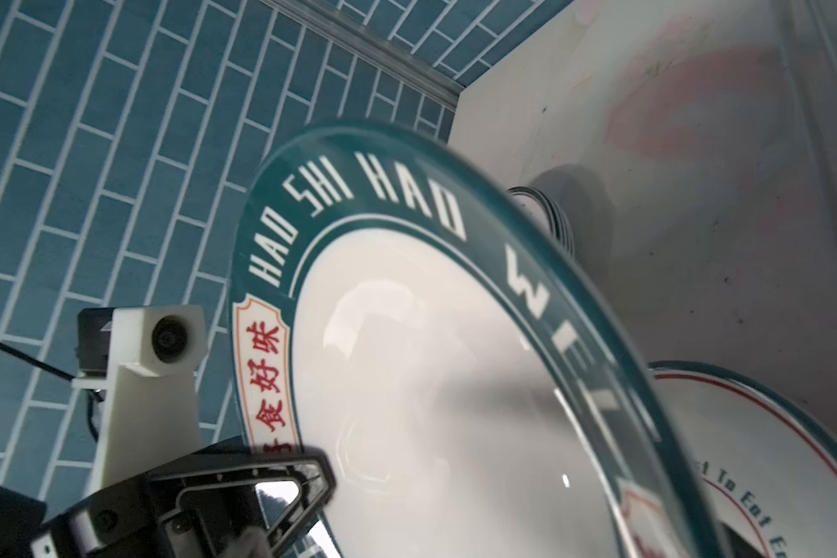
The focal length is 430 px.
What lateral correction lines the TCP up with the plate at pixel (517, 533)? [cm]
That's 1.2 cm to the right.
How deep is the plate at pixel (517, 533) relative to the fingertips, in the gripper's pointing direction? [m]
Around 0.018 m forward.
